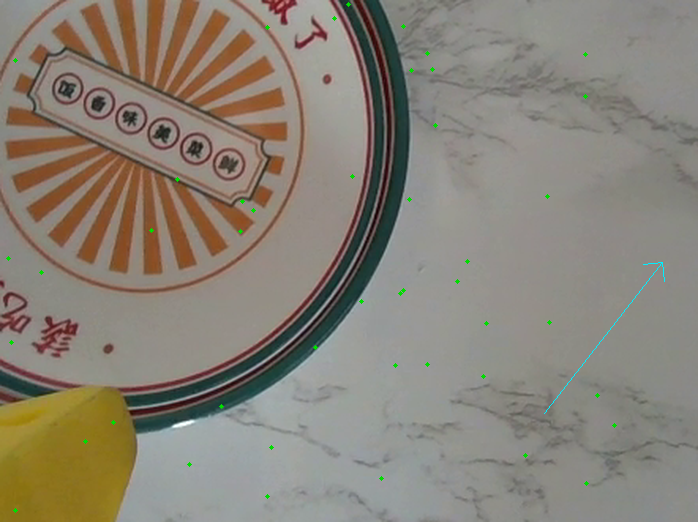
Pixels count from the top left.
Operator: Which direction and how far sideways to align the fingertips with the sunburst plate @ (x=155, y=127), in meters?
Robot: Left 0.102 m
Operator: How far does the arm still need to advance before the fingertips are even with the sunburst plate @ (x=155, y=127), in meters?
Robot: 0.136 m
